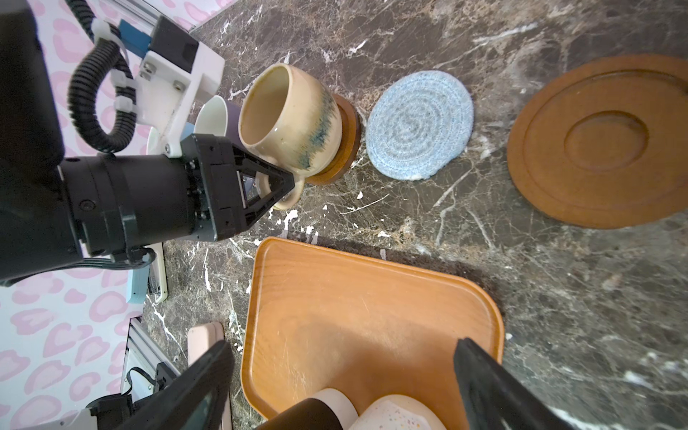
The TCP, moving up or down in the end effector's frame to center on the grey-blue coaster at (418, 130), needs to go 5 centimeters up.
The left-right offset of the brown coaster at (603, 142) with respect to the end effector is 18 centimeters to the right.
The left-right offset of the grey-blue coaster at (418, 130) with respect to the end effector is 8 centimeters to the right.
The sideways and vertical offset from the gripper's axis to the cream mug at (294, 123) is 4 centimeters to the left and 6 centimeters up.
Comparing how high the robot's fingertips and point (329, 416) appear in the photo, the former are higher.
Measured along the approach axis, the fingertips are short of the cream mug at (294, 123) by 16 centimeters.
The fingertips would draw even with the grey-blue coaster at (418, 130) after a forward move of 19 centimeters.
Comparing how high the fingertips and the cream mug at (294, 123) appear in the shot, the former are lower.
